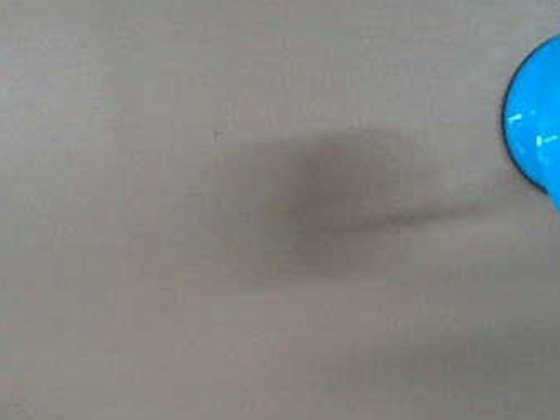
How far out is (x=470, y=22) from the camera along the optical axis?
0.562 m

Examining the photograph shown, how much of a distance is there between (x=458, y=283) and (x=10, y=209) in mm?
392

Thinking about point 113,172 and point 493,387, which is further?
point 493,387

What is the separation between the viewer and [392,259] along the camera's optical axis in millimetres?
573

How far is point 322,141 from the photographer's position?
559mm

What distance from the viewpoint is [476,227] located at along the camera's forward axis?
578 millimetres

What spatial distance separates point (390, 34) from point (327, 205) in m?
0.150

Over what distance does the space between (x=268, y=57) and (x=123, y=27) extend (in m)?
0.122

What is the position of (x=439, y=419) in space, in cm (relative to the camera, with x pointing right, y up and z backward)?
(14.3, -18.9, -59.0)

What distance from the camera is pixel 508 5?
22.19 inches

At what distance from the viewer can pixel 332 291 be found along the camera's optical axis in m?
0.571

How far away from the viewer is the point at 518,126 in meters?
0.560

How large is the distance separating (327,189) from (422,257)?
4.07 inches

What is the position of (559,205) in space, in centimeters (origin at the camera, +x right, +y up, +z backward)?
(13.9, 0.1, -34.1)

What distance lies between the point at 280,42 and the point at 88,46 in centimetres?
15.8

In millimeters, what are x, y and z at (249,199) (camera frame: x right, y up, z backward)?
(-27, 9, -557)

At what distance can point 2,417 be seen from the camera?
553 millimetres

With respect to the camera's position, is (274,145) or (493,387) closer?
(274,145)

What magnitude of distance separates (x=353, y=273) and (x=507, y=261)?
5.25 inches

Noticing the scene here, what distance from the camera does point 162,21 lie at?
1.764 feet

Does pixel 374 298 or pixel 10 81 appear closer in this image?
pixel 10 81
